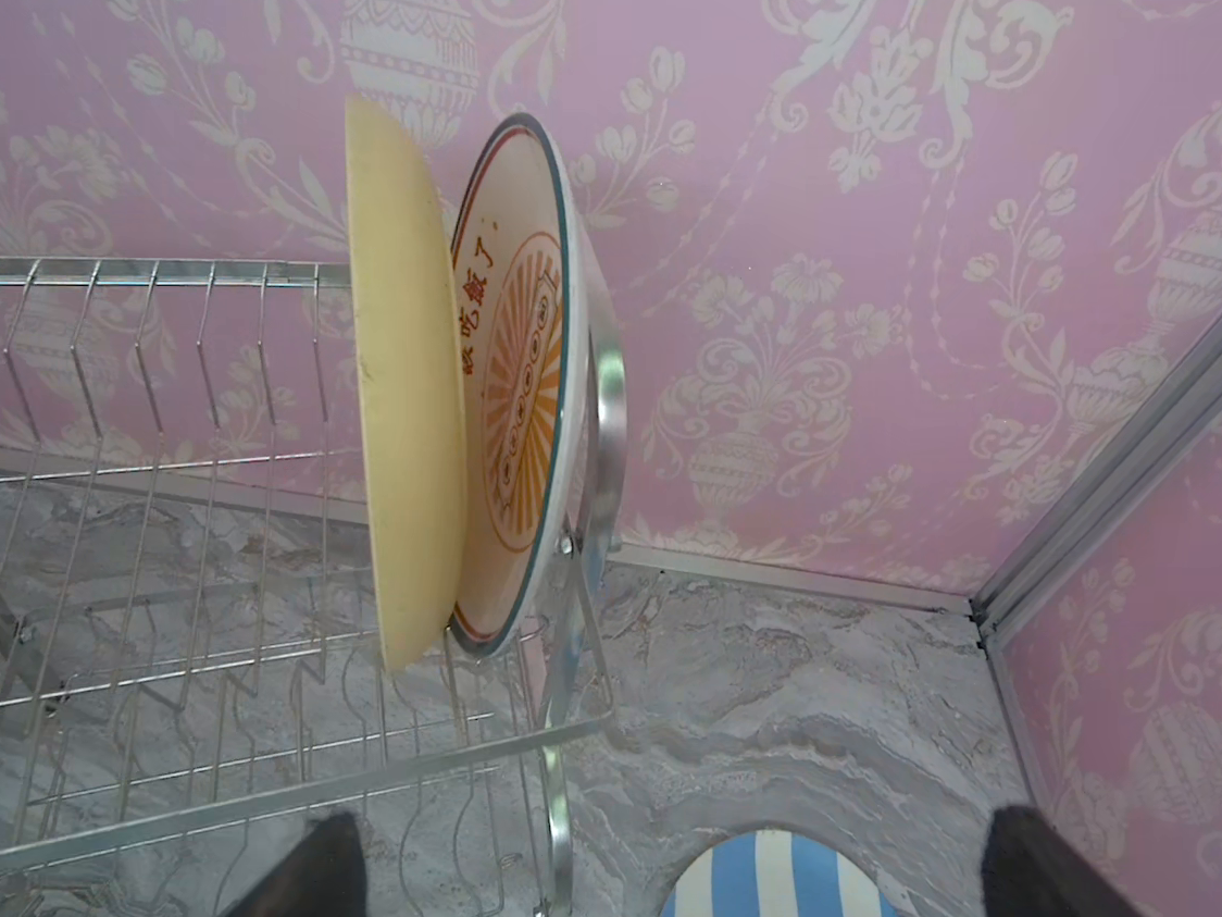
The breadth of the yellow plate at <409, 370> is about 1.1 inches.
